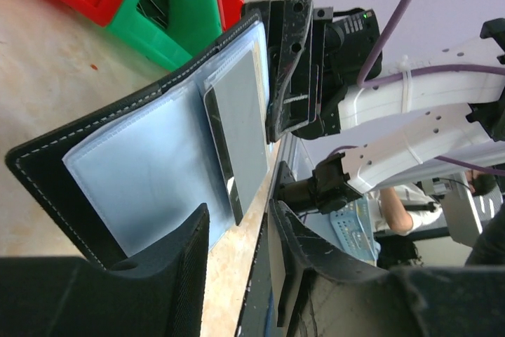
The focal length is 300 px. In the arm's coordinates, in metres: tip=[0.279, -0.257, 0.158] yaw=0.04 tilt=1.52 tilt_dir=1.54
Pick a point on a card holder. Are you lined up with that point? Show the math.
Card holder: pixel (34, 159)
Where the gripper would land, going straight down: (72, 259)
Offset right in the image ~ -0.086 m
Offset up in the image ~ -0.018 m, after correcting for the viewing angle (in raw pixels, the point is above the landing spot)
Image right, in the arm's axes = (cos(yaw), sin(yaw)) = (cos(0.04), sin(0.04)) = (0.999, 0.040)
Image up, in the arm's axes = (-sin(yaw), cos(yaw)) = (-0.040, 0.999)
Move = offset right * image right + offset up * image up = -0.086 * (0.999, 0.040) + (-0.018) * (-0.040, 0.999) = (-0.085, -0.021) m
Target = tip + move = (0.279, -0.257) + (-0.085, -0.021) = (0.194, -0.278) m
Distance to move = sqrt((-0.085)**2 + (-0.021)**2) = 0.088 m
Lined up (within 0.02 m)? 0.088 >= 0.02, so no
